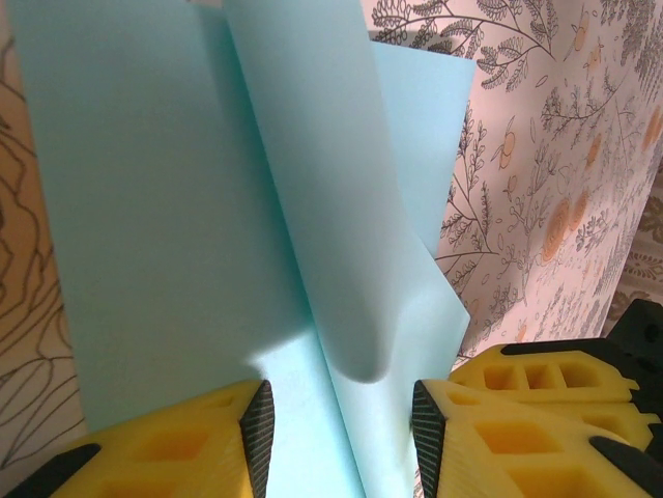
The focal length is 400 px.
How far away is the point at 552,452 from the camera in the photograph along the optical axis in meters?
0.061

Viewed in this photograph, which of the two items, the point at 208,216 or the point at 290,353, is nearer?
the point at 208,216

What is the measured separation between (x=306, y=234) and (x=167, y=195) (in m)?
0.029

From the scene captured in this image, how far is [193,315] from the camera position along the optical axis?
7.5 centimetres

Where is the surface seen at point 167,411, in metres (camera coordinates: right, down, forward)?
(-0.031, 0.030, 0.075)

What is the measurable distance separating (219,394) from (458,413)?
0.153 ft

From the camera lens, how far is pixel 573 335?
1.271 feet

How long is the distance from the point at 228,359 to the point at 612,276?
0.513 m

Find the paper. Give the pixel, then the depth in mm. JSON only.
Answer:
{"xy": [155, 208], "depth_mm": 64}

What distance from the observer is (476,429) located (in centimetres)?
6.9

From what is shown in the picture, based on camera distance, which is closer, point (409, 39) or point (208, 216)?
point (208, 216)

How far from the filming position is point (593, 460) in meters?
0.058

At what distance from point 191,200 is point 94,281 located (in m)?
0.019

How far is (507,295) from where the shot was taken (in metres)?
0.203

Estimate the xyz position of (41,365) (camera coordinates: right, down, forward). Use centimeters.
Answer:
(-4.3, 1.7, 5.8)

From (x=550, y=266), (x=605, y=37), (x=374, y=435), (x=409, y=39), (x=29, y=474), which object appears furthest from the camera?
(x=550, y=266)

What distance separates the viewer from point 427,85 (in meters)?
0.102

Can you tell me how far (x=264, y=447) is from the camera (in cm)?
8.6
